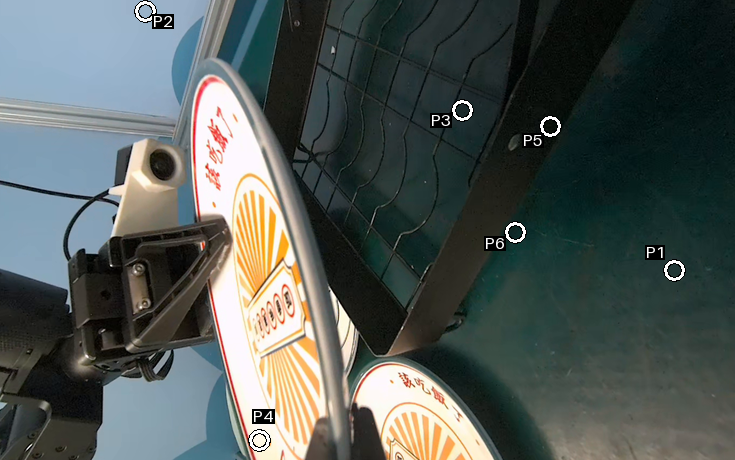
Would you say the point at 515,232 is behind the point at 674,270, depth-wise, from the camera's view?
Yes.
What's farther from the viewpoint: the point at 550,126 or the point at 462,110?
point at 462,110
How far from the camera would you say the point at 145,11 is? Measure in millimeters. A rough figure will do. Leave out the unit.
564
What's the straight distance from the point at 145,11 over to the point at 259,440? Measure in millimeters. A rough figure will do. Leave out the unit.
665
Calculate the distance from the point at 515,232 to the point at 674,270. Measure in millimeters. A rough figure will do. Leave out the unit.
78
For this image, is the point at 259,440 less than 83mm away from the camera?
No.
